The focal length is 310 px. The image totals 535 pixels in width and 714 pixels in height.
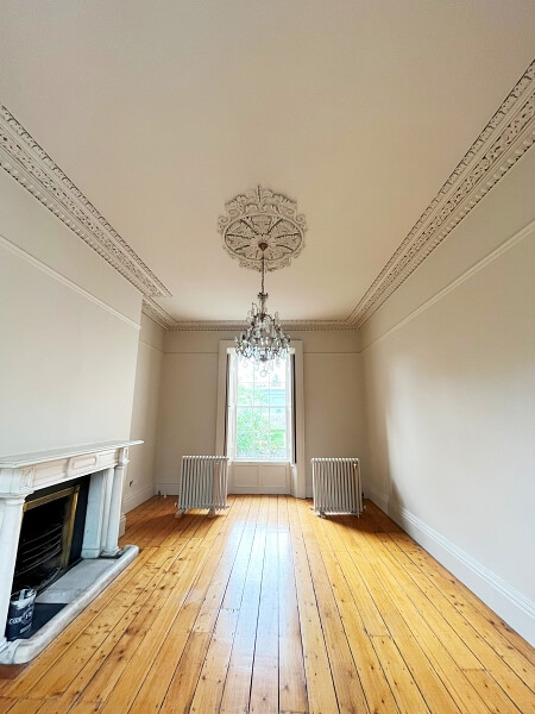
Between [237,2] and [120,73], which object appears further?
[120,73]

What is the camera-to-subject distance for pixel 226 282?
12.9 ft

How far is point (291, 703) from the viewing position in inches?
56.1

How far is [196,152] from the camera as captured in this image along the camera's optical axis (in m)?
2.05

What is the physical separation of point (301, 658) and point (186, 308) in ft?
14.1

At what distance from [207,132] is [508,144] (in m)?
1.85

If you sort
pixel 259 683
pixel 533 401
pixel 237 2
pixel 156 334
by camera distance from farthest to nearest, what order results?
pixel 156 334 > pixel 533 401 > pixel 259 683 > pixel 237 2

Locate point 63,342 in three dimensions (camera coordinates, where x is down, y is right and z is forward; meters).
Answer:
(-0.12, -1.69, 2.57)

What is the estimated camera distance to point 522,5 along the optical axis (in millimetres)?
1312

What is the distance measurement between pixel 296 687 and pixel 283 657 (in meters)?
0.21

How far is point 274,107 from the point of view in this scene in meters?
1.75

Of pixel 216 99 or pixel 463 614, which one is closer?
pixel 216 99

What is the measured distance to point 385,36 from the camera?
142 cm

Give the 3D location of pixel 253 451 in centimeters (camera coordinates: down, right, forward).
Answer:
(168, -24, 551)

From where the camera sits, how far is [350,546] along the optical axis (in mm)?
3234

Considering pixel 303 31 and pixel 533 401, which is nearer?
pixel 303 31

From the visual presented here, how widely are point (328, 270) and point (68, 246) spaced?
2.63 meters

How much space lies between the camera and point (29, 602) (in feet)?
6.11

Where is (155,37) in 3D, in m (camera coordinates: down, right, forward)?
(-1.46, -0.51, 1.42)

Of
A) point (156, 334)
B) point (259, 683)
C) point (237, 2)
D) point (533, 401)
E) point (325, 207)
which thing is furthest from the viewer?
point (156, 334)

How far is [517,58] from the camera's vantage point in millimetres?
1503

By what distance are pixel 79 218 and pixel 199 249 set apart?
41.5 inches

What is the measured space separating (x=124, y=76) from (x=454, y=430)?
3275mm
